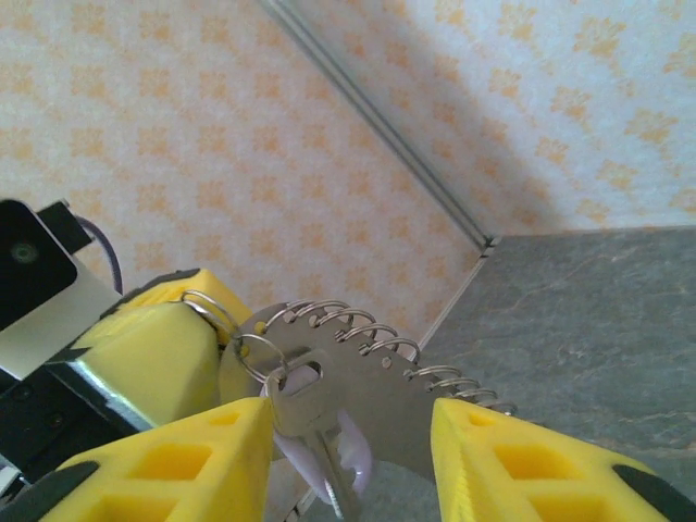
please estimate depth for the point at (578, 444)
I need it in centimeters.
7.0 centimeters from the camera.
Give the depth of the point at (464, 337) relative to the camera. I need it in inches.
Looks like 28.7 inches.
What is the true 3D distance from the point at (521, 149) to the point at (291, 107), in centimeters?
roughly 40.9 centimeters
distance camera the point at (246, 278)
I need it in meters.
Approximately 0.760 meters.
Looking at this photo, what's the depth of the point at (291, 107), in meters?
It's about 0.781 meters away.
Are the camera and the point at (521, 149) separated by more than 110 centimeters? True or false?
false
